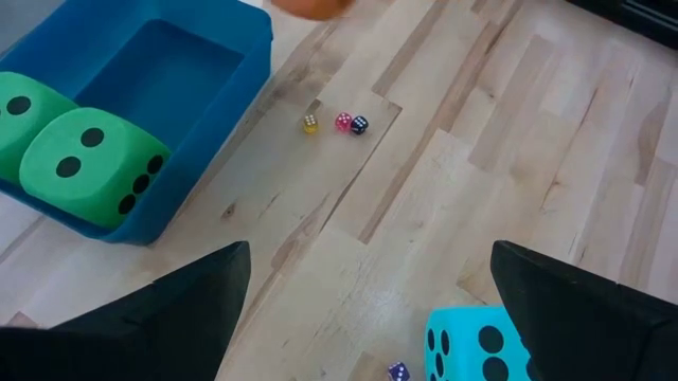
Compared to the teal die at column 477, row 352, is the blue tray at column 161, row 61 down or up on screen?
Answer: Up.
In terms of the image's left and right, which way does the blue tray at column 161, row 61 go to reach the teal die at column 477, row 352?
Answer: Right.
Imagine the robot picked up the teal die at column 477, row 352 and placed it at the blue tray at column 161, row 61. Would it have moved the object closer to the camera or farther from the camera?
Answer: Farther.
